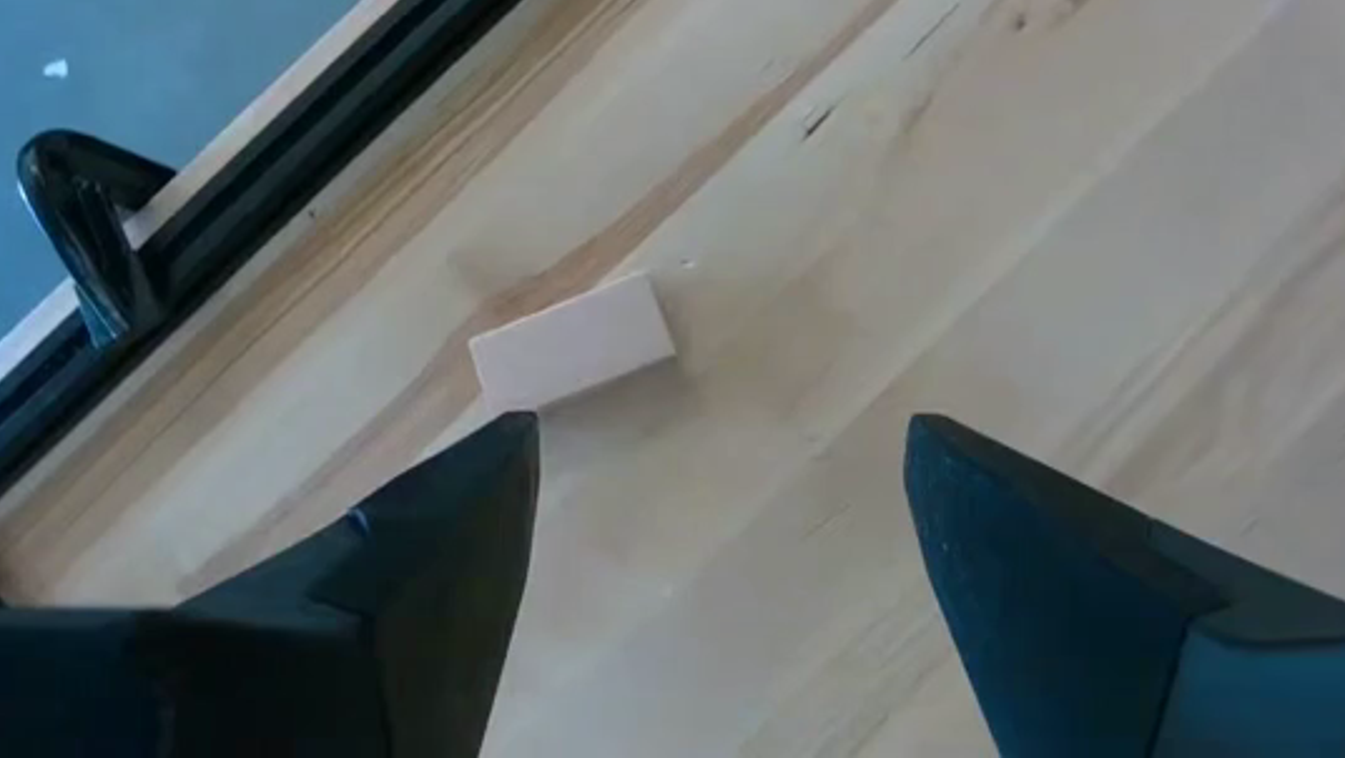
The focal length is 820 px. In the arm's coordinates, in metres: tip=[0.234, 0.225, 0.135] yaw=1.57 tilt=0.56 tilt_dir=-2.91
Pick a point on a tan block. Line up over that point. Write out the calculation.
Tan block: pixel (573, 342)
Going straight down, the gripper lands at: (765, 463)
Gap right in the picture ≈ -0.058 m
Gap up in the picture ≈ 0.037 m
Picture right, in the arm's axes = (cos(yaw), sin(yaw)) = (cos(1.57), sin(1.57)) = (0.001, 1.000)
Picture up, in the arm's axes = (-sin(yaw), cos(yaw)) = (-1.000, 0.001)
Move = gap right × picture right + gap up × picture up = -0.058 × (0.001, 1.000) + 0.037 × (-1.000, 0.001) = (-0.037, -0.058) m
Goal = tip + move = (0.234, 0.225) + (-0.037, -0.058) = (0.197, 0.167) m
Length of the move = √((-0.037)² + (-0.058)²) = 0.069 m
Lined up before moving (within 0.02 m)? 0.069 ≥ 0.02, so no
